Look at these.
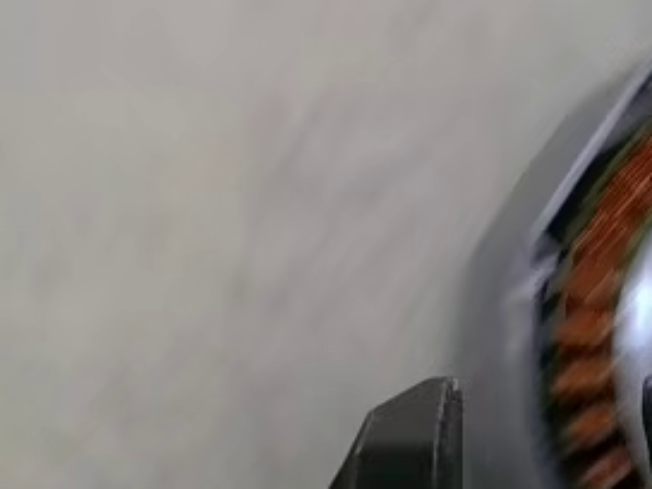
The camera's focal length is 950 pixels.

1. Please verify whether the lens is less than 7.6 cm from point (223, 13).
No
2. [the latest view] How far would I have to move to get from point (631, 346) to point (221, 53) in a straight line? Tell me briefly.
Somewhere around 6.6 cm.
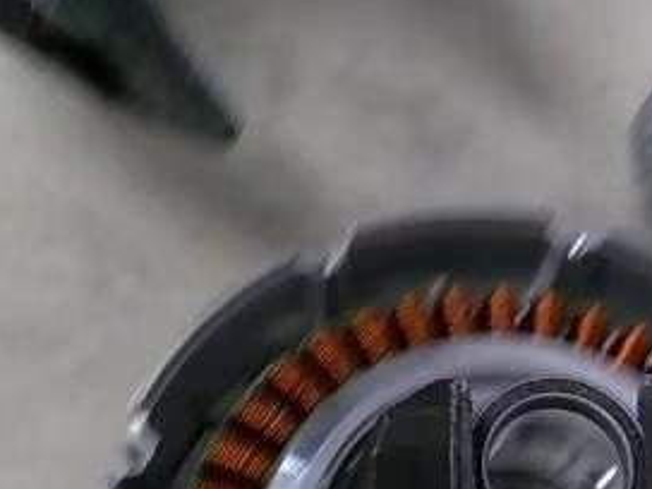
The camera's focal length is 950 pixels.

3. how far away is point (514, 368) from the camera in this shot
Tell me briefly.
It's roughly 11.8 cm from the lens.
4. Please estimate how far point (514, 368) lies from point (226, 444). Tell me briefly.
Around 3.7 cm.
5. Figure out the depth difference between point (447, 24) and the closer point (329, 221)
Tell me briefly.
Close to 3.1 cm.
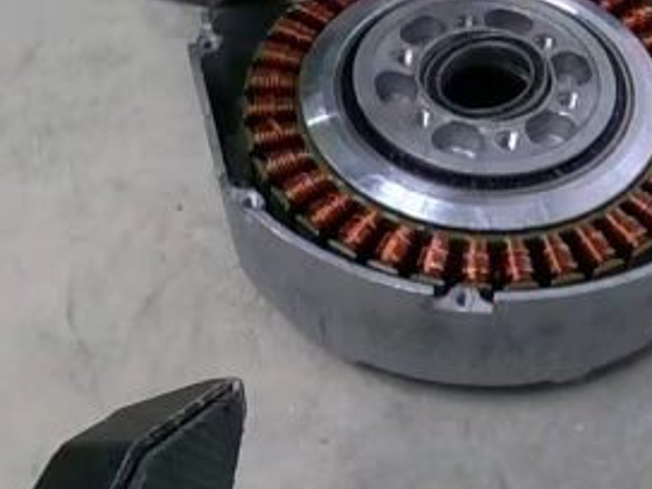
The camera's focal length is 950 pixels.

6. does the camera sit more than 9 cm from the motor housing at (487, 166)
Yes
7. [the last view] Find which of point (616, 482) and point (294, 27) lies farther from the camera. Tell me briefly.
Point (294, 27) lies farther out.
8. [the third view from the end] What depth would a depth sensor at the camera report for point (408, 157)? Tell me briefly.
Maybe 13.0 cm.
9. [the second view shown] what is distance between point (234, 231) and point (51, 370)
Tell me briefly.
~3.5 cm
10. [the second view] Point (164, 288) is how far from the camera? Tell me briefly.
The depth is 14.6 cm.
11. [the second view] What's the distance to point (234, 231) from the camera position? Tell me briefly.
Approximately 15.4 cm.
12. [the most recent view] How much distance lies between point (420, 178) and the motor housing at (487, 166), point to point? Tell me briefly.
Around 1.0 cm.
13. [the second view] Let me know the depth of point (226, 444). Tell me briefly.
10.9 cm from the camera.
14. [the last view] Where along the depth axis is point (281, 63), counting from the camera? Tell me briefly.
Approximately 15.5 cm.
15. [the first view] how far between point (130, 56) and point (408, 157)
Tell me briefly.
Around 3.8 cm.
